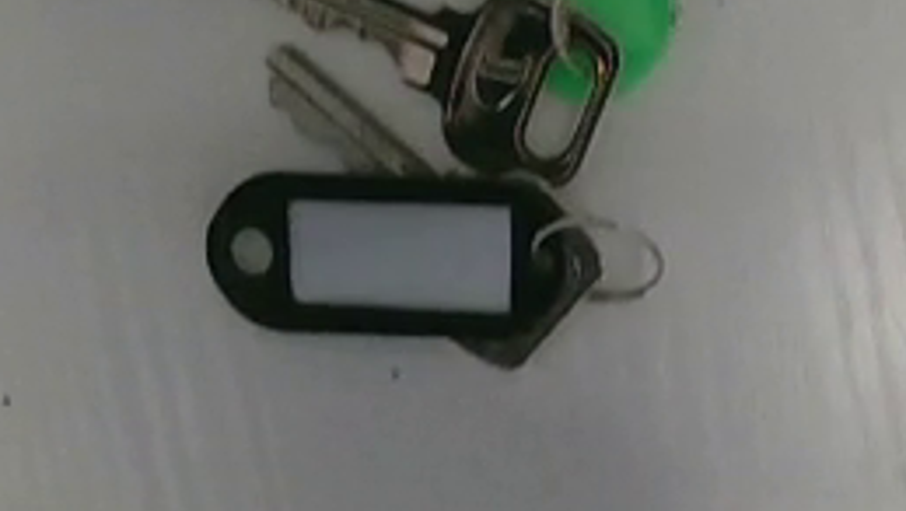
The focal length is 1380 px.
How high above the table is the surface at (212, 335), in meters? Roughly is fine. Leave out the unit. 0.00
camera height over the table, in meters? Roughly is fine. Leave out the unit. 0.19
